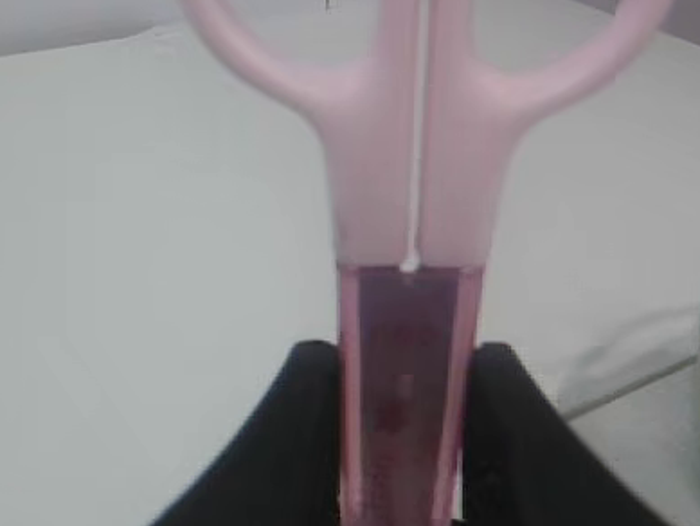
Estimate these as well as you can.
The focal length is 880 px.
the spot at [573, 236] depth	48 cm
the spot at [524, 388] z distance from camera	10 cm
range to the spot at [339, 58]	72 cm
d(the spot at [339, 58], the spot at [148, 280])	34 cm
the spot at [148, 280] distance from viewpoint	44 cm
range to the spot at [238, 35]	9 cm
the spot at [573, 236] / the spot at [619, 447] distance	16 cm
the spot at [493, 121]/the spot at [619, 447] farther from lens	The spot at [619, 447]
